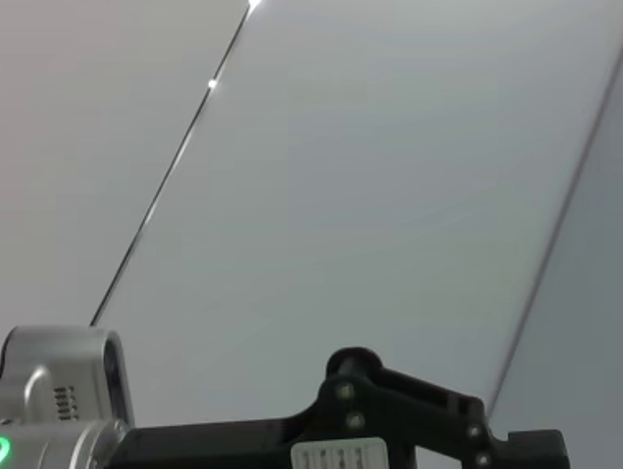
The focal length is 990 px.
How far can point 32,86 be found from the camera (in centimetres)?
79.4

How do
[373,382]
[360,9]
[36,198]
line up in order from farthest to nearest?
1. [360,9]
2. [36,198]
3. [373,382]

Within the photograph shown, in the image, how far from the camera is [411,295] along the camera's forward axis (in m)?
0.893

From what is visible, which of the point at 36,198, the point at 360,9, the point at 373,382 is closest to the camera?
the point at 373,382

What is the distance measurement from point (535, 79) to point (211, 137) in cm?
33.3

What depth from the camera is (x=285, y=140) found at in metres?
0.869

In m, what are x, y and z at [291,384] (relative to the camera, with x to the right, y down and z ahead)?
(-0.017, 0.127, 0.843)

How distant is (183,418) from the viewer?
2.651 ft

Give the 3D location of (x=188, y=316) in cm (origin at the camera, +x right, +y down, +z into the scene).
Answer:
(-9.9, 6.7, 82.0)

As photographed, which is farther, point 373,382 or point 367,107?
point 367,107

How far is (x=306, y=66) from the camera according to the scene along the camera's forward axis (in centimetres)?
88.3

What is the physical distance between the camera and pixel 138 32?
0.833 meters

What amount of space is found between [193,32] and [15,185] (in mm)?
194

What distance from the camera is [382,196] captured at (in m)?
0.894

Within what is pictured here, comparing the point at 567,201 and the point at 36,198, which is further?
the point at 567,201

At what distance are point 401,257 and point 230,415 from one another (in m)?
0.207

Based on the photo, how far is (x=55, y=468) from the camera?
27.6 centimetres

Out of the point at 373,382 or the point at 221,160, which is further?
the point at 221,160

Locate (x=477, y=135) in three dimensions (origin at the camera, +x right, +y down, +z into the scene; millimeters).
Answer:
(157, -94, 936)

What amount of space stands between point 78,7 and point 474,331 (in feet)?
1.437

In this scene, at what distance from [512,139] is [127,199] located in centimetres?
37.1

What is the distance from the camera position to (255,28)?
0.872 metres

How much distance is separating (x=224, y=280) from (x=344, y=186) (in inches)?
5.42
